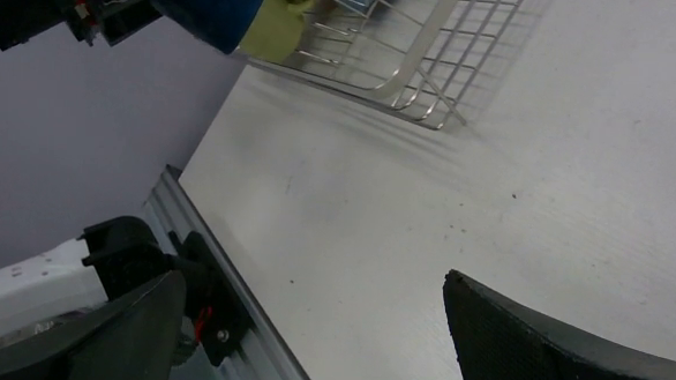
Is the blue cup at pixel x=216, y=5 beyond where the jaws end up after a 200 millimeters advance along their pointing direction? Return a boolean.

true

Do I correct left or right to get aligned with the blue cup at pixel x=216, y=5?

left

